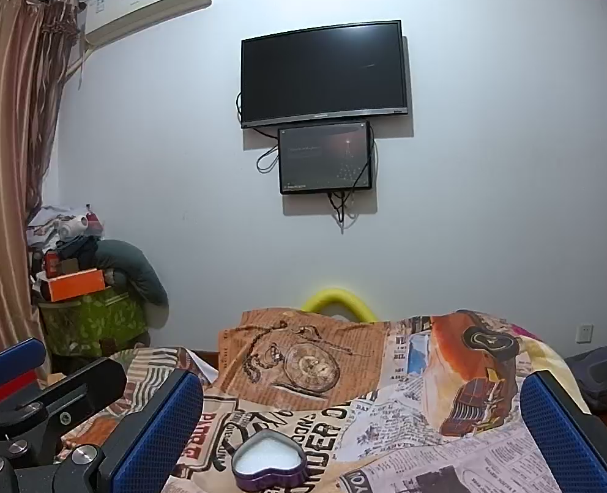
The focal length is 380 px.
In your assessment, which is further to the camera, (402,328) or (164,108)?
(164,108)

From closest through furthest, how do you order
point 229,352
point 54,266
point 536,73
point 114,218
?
1. point 229,352
2. point 536,73
3. point 54,266
4. point 114,218

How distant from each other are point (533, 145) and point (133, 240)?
2029mm

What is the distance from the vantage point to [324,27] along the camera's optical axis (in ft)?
4.87

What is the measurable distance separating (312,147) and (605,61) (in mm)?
1495

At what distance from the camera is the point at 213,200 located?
177.9cm

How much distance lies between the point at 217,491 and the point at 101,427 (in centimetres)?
60.0

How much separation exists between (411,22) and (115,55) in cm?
165.7

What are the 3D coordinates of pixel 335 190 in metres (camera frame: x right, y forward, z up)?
(0.132, 1.572, 0.235)

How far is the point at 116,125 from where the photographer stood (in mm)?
1887

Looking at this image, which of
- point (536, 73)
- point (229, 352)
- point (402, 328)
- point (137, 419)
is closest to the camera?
point (137, 419)

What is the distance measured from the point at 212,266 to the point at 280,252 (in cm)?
36.2

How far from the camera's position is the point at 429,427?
19.87 inches

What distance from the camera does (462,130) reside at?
1460 millimetres

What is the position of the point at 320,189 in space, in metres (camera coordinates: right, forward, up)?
(0.068, 1.572, 0.236)

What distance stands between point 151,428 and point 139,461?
11 millimetres

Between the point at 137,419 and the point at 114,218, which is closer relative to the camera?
the point at 137,419

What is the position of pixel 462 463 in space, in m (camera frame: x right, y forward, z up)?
(0.194, 0.389, -0.274)

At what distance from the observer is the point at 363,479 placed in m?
0.37

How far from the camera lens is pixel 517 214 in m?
1.44

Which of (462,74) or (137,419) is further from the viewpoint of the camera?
(462,74)

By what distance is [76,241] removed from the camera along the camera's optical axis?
61.93 inches

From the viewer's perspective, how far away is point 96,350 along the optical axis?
1.52 metres
